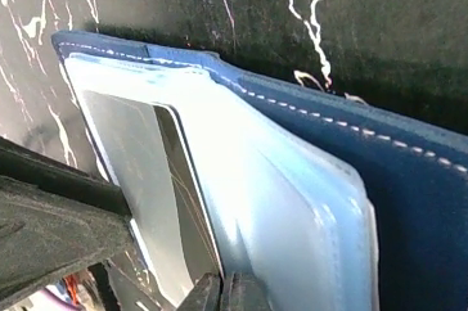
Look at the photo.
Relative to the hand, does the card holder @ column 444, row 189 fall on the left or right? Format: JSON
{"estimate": "right"}

